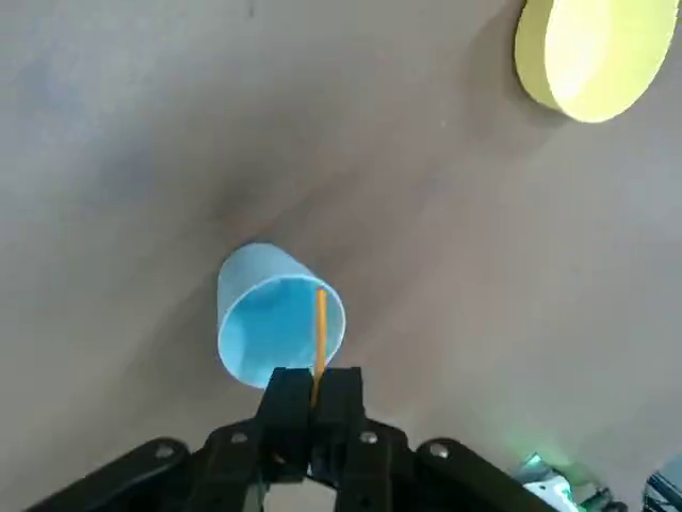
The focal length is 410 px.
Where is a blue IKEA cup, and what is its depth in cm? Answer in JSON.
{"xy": [279, 315], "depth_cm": 30.4}
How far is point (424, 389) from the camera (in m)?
0.419
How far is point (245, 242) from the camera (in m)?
0.297
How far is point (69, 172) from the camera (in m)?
0.243
